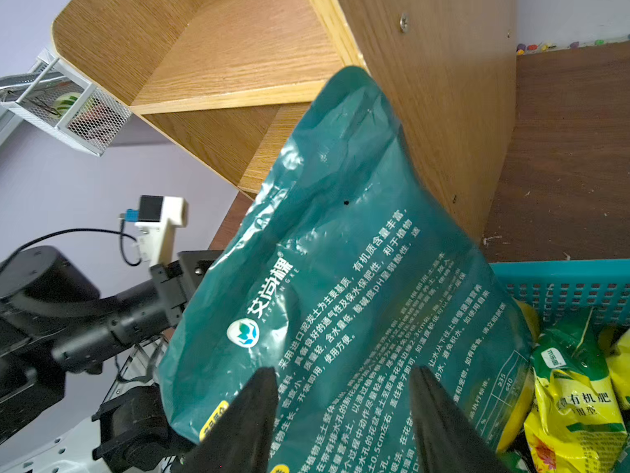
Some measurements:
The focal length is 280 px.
**Question:** In this picture, how far from the camera is the surface at <519, 202>? (in inches) Digits only.
**Answer:** 14.1

**Question:** Is the surface at <138, 108> further away from the camera than the surface at <261, 241>?
**Answer:** yes

**Question:** Taking the surface at <386, 404> as the closer one, how much farther is the surface at <462, 126>? (in inches) Digits only.
**Answer:** 1.8

**Question:** Checking: how far is the surface at <401, 247> from my camera right now? (in inches) Digits only.
**Answer:** 5.7

**Question:** Give me the depth of the surface at <608, 280>. (in inches) Digits only.
**Answer:** 8.2

**Question:** If I drew a straight line from the surface at <401, 247> to the surface at <386, 404>, how long would it be? (in inches) Digits only.
**Answer:** 4.0

